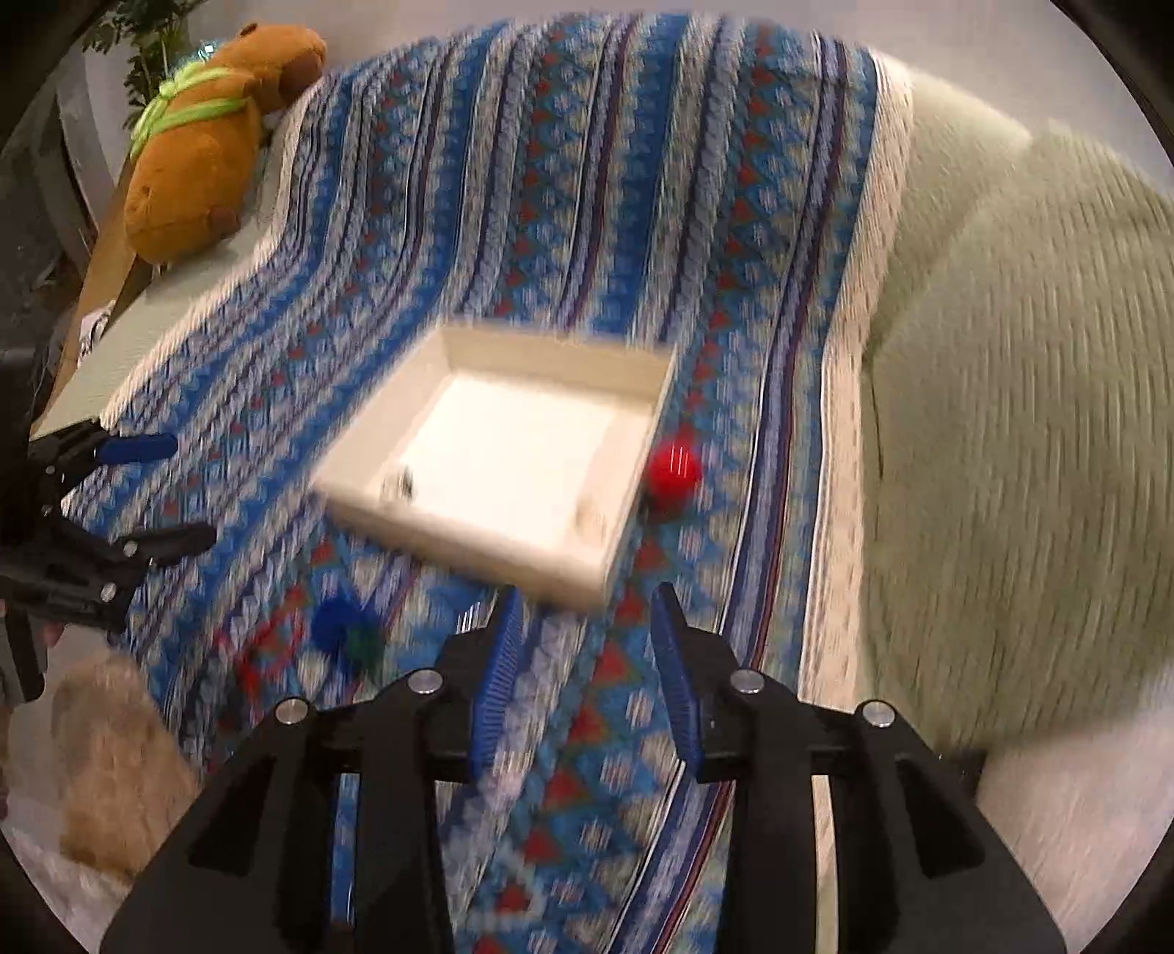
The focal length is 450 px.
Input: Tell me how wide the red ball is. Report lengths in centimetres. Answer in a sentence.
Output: My estimate is 3.3 cm.
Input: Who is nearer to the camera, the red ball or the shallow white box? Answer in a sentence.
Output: I'd say the red ball.
